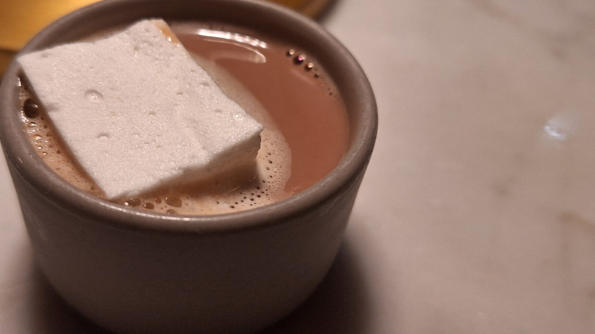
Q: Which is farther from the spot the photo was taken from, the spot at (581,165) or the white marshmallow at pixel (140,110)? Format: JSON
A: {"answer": "spot at (581,165)"}
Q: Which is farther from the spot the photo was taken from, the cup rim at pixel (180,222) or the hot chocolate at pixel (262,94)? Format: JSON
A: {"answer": "hot chocolate"}
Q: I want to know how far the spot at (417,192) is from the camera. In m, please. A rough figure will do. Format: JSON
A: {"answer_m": 0.24}
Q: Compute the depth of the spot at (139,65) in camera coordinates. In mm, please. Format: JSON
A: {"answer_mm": 187}
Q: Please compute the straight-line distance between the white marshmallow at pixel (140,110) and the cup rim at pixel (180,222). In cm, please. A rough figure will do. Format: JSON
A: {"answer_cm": 3}
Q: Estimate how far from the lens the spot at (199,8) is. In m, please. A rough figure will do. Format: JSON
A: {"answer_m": 0.22}
